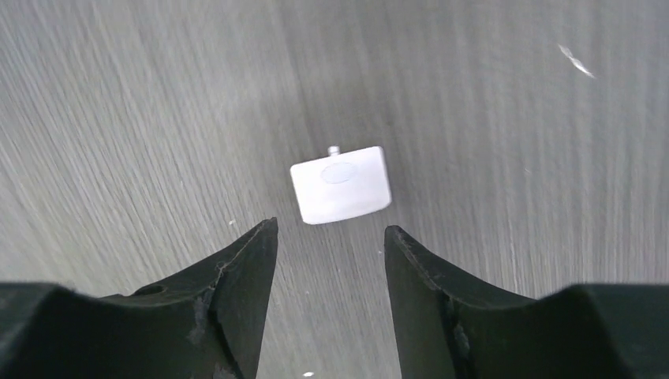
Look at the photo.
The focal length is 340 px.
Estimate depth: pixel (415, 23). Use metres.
Approx. 0.167 m.
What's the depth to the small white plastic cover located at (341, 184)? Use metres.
Approx. 0.186 m.
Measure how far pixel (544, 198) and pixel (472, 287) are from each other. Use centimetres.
Approx. 15.2 cm.
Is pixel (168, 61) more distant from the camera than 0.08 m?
Yes.
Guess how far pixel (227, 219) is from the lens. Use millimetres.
Approx. 186 mm.
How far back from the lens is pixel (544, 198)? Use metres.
Approx. 0.200 m.
